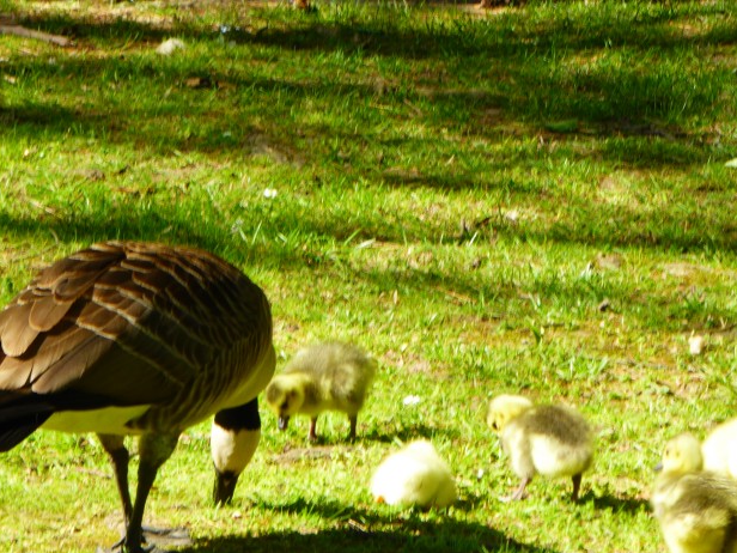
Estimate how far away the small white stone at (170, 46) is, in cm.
2468.7
